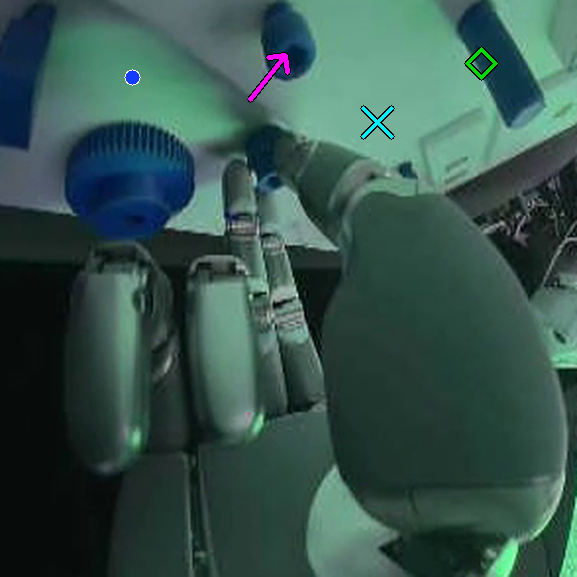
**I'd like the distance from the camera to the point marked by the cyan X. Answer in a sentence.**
Its depth is about 5.0 in.

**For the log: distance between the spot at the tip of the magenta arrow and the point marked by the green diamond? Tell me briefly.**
Around 2.7 in.

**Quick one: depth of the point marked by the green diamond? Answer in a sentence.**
I'd estimate 2.4 in.

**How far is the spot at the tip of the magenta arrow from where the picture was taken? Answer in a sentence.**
The spot at the tip of the magenta arrow sits about 2.4 in away.

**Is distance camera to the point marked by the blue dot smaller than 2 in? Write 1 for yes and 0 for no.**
0

